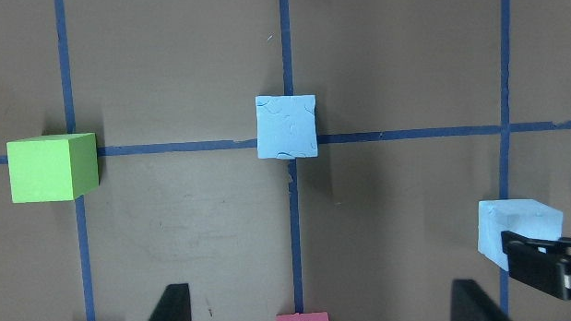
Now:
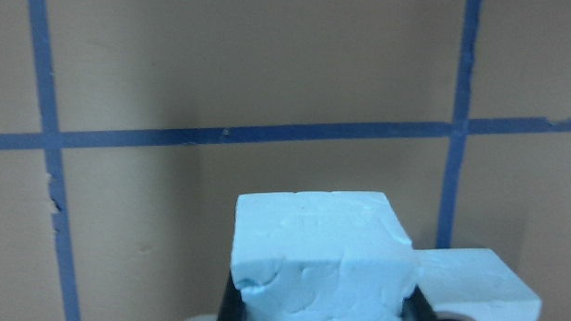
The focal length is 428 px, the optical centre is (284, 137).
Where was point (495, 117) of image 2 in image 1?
[524, 122]
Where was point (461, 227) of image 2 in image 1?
[512, 185]
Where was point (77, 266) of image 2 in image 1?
[298, 214]
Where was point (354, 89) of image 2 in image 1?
[447, 110]
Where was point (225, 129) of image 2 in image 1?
[380, 134]
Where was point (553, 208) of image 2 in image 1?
[563, 172]
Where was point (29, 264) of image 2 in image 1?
[273, 213]
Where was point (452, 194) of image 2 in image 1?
[505, 166]
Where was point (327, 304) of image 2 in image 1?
moved
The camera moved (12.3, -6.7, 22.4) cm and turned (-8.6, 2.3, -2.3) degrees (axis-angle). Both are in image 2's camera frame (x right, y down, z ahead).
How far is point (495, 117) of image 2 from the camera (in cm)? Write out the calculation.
Same point in image 1: (524, 122)
Lens distortion: small
Corrected for the turn = (524, 122) rotated by (8.6, -2.3, 2.3) degrees = (507, 67)
Parallax in y = 67 - 117 = -50 px
Pixels from centre = 67 - 137 = -70 px
Depth = (focal length * move down - pixels from centre * move ahead) / parallax = (428 * (-6.7) - (-70) * 22.4) / (-50) = (-2867.6 - (-1568)) / (-50) = -1299.6 / (-50) = 26.0 cm
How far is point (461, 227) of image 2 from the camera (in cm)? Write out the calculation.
Same point in image 1: (512, 185)
Lens distortion: small
Corrected for the turn = (512, 185) rotated by (8.6, -2.3, 2.3) degrees = (488, 129)
Parallax in y = 129 - 227 = -98 px
Pixels from centre = 129 - 137 = -8 px
Depth = (focal length * move down - pixels from centre * move ahead) / parallax = (428 * (-6.7) - (-8) * 22.4) / (-98) = (-2867.6 - (-179.2)) / (-98) = -2688.4 / (-98) = 27.4 cm
